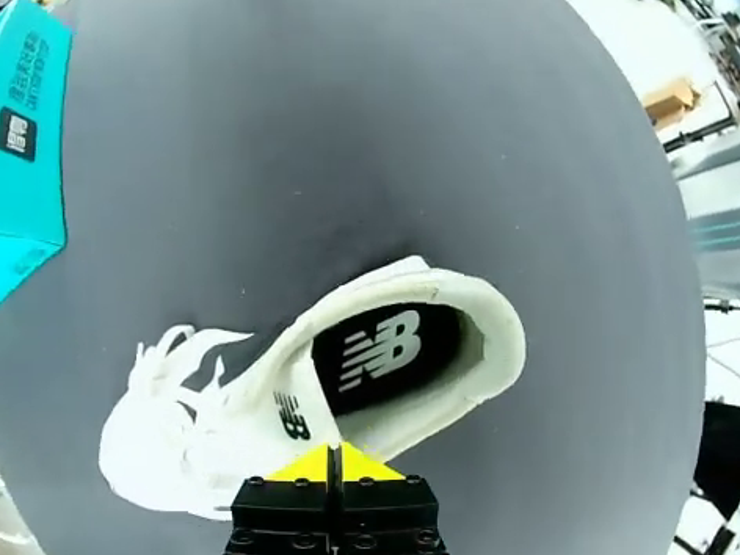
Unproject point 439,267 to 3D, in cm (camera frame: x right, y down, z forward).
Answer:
(5.0, -0.8, 23.3)

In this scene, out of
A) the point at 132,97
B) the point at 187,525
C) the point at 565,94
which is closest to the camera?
the point at 187,525

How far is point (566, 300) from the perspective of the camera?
242 millimetres

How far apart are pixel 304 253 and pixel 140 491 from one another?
0.676ft

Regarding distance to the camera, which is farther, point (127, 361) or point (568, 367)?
point (568, 367)

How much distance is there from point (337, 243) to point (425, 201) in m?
0.071

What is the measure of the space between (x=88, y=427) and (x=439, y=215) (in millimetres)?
354

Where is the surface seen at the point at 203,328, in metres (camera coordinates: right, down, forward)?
(-0.120, 0.035, 0.215)

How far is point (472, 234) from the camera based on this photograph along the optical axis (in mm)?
238

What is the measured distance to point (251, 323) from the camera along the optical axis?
0.718 ft

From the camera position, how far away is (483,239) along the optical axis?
0.238 metres

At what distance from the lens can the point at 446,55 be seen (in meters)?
0.249

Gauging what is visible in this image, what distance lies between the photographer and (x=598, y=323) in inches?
9.61

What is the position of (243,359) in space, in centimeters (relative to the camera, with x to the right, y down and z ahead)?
(-8.9, 5.7, 21.6)

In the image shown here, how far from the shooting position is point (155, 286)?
214 mm

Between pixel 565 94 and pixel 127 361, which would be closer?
pixel 127 361

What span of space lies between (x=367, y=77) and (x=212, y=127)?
13.2 cm

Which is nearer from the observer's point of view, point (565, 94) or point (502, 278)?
point (502, 278)

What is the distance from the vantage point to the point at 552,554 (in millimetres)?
227

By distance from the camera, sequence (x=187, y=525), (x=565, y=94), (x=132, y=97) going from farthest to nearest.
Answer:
(x=565, y=94) → (x=132, y=97) → (x=187, y=525)

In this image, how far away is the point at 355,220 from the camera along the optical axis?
23.1 cm

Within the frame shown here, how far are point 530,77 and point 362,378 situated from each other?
0.315 metres

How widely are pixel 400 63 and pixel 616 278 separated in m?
0.270
